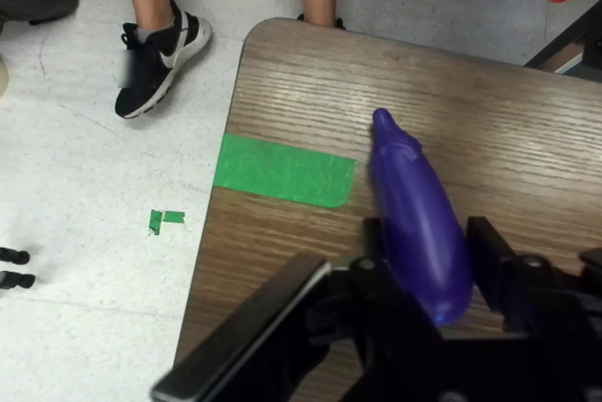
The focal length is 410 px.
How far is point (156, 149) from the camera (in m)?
0.869
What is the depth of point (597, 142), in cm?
19.5
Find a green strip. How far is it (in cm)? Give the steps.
Location: (291, 173)
Endpoints: (218, 159), (351, 186)
Size in pixels = √((351 − 218)² + (186 − 159)²) = 136 px
Physical size ≈ 6.3 cm
Depth = focal length × physical size / size in pixels = 410 × 6.3 / 136 = 19.0 cm
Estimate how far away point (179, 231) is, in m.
0.868
